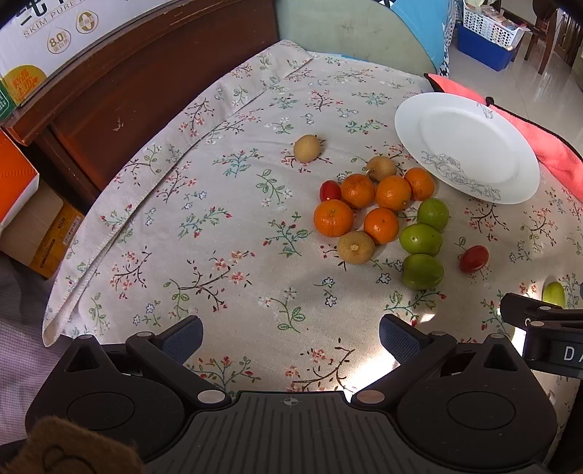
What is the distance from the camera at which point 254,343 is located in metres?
0.198

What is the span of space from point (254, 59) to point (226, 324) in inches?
15.61

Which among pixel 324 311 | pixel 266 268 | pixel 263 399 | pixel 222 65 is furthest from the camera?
pixel 222 65

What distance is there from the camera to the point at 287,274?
221 millimetres

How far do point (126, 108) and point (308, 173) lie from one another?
0.737ft

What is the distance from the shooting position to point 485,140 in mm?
269

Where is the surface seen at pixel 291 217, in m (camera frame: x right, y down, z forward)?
(-0.001, -0.031, 0.246)

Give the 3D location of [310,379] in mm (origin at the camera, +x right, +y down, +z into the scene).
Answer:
(13, 92, 181)

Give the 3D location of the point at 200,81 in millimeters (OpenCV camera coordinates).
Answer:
(-129, -242, 315)

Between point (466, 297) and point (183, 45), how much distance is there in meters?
0.423

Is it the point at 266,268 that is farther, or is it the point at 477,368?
the point at 266,268

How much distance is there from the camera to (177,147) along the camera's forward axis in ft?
0.966

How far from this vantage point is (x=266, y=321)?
0.673 ft

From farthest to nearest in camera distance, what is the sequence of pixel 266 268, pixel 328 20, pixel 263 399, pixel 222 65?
pixel 328 20 → pixel 222 65 → pixel 266 268 → pixel 263 399

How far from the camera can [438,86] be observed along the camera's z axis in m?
0.312

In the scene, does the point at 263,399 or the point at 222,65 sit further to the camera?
the point at 222,65

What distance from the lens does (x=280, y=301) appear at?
0.211 m

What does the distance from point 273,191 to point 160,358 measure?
0.208 m

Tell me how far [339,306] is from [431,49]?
455 mm

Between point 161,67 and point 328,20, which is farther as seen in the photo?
point 328,20

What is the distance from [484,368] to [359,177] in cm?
19.3

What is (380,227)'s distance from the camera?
207mm

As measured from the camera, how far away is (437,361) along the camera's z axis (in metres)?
0.075
